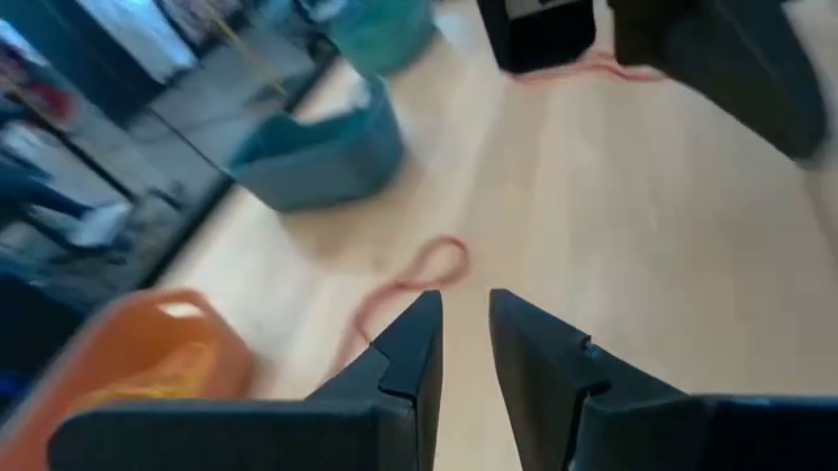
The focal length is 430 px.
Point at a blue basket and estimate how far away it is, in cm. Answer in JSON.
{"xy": [321, 164], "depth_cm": 33.2}
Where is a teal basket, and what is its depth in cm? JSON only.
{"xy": [382, 30], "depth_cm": 49.0}
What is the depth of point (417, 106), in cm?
44.2
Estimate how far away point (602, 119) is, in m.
0.31
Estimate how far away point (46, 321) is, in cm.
191.0
